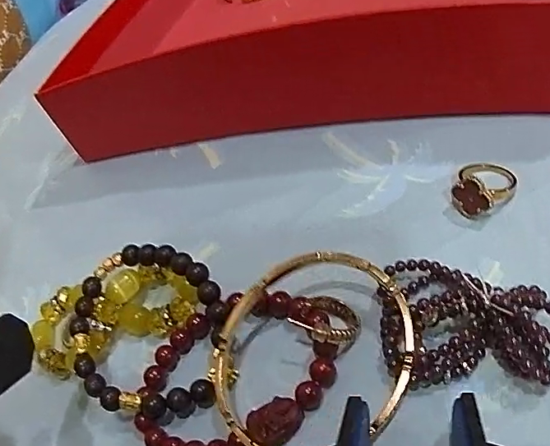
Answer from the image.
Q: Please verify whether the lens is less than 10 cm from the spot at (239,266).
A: No.
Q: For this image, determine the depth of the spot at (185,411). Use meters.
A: Approximately 0.149 m.
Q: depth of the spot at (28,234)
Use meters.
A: About 0.244 m from the camera.
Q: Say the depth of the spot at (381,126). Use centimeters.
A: Approximately 19.7 cm.
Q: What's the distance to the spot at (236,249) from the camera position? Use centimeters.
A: The depth is 18.4 cm.
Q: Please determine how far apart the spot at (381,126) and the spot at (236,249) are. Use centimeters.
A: About 7.4 cm, straight-line.
